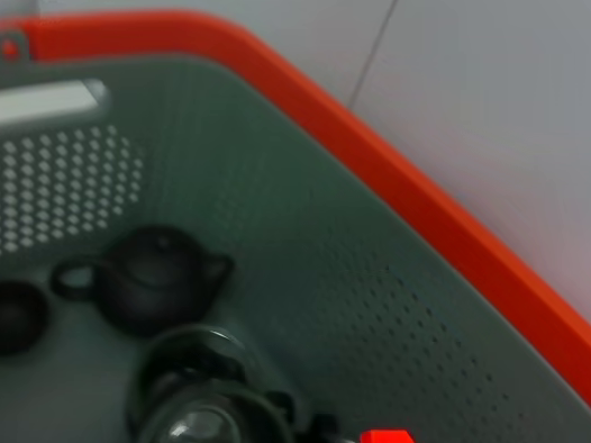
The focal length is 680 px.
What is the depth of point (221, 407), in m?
0.338
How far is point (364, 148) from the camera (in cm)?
33.2
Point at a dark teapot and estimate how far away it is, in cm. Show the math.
Position in the image: (156, 281)
Opposite edges: (113, 323), (167, 226)
Apparent size = √((167 - 113)² + (323 - 226)²) = 111 px
Real size ≈ 6.8 cm
Distance = focal length · real size / apparent size = 680 · 6.8 / 111 = 41.7 cm
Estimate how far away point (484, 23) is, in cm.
33.7
